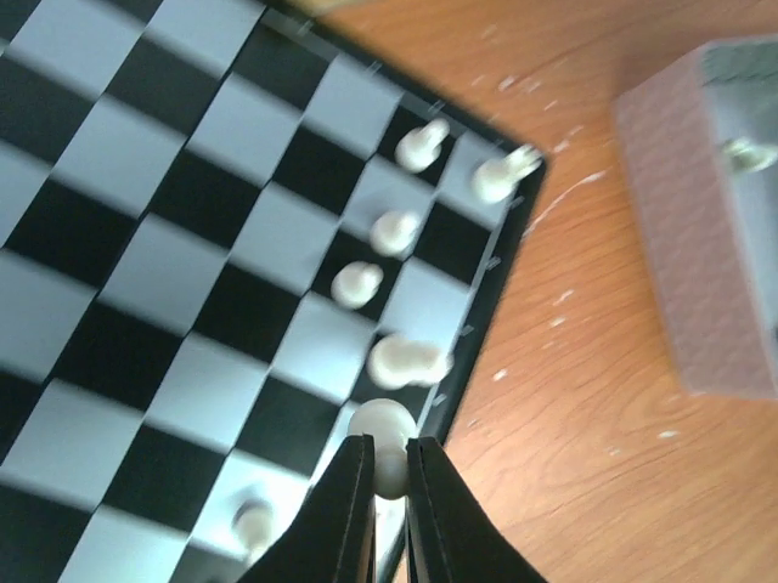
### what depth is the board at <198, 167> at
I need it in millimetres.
~176 mm.

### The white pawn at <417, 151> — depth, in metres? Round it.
~0.19 m.

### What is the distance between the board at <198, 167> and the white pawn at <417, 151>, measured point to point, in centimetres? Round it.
~9 cm.

